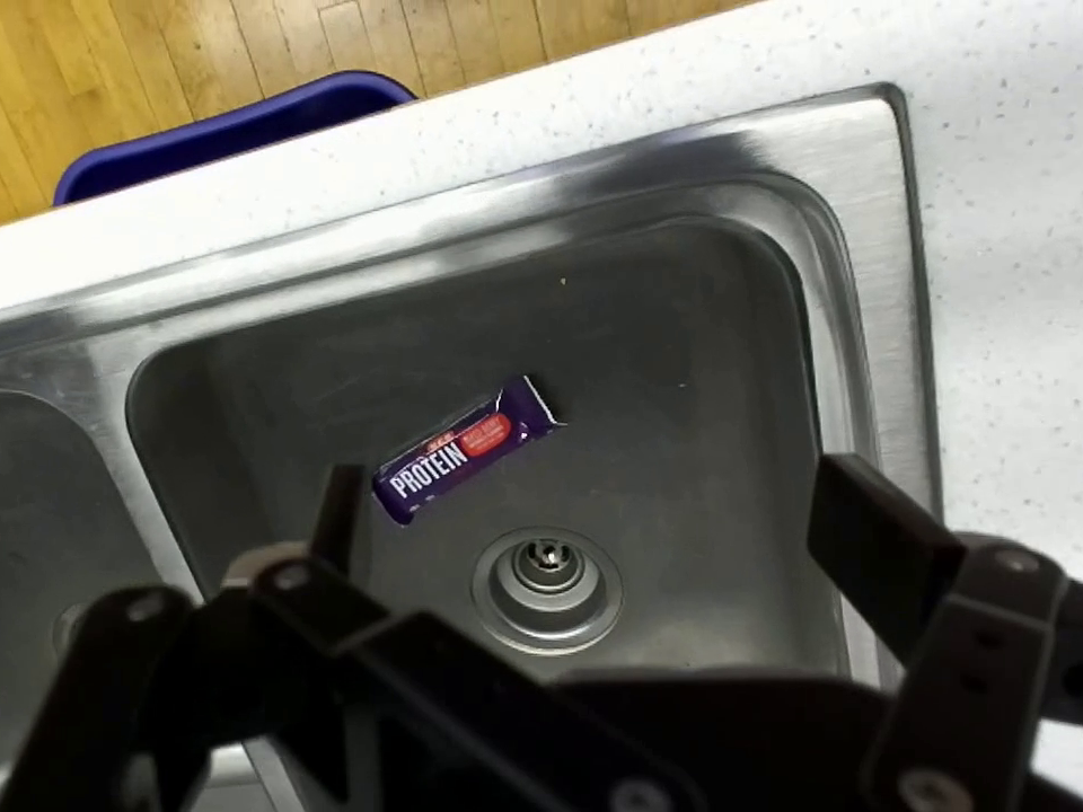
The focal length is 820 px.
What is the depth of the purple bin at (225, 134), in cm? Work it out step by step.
Physical size ≈ 33.9 cm
Edge pixels: (58, 181), (397, 81)
Apparent size = √((397 − 58)² + (181 − 81)²) = 353 px
Depth = focal length × physical size ÷ apparent size = 820 × 33.9 ÷ 353 = 78.7 cm
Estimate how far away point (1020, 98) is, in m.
0.330
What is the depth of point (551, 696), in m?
0.083
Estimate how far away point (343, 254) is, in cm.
39.5
